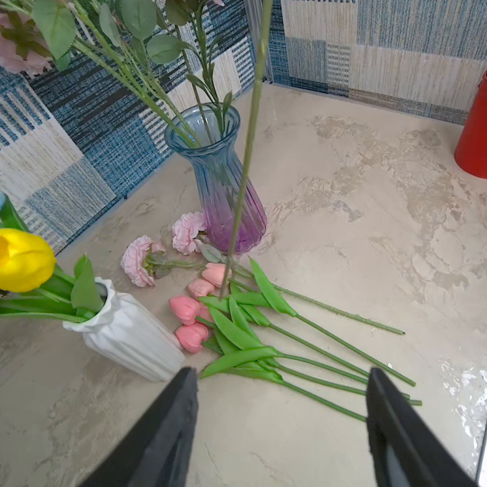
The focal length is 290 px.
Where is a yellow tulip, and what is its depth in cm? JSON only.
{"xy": [13, 255], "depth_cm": 15.8}
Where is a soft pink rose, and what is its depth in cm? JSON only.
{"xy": [188, 225], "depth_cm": 51.4}
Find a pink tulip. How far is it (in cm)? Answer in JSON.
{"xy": [199, 287], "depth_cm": 45.7}
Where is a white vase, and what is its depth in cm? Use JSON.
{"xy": [124, 332], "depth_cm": 30.1}
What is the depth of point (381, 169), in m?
0.602
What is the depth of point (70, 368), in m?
0.440
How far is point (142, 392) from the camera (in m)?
0.404
